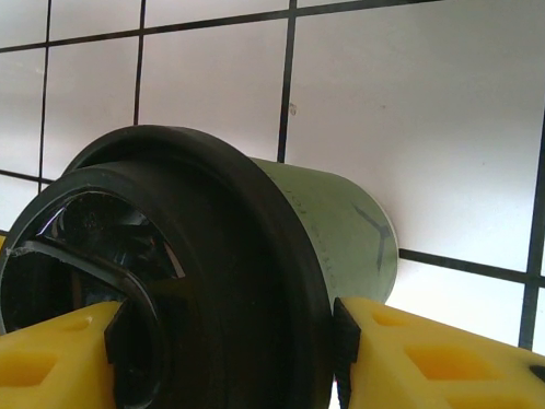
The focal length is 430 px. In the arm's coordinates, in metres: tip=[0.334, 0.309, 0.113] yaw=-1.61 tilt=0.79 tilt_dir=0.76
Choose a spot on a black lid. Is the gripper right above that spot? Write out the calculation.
Black lid: at (233, 270)
Spot straight below the gripper: (231, 323)
Gap right in the image ≈ 0.009 m
Gap up in the image ≈ 0.013 m
Image right, in the arm's axes = (cos(yaw), sin(yaw)) = (cos(-1.61), sin(-1.61)) = (-0.039, -0.999)
Image up, in the arm's axes = (-sin(yaw), cos(yaw)) = (0.999, -0.039)
Move = gap right * image right + gap up * image up = 0.009 * (-0.039, -0.999) + 0.013 * (0.999, -0.039) = (0.013, -0.009) m
Goal = tip + move = (0.334, 0.309) + (0.013, -0.009) = (0.347, 0.300) m
Distance to move = sqrt(0.013^2 + (-0.009)^2) = 0.016 m
Lined up (within 0.02 m)? 0.016 < 0.02, so yes
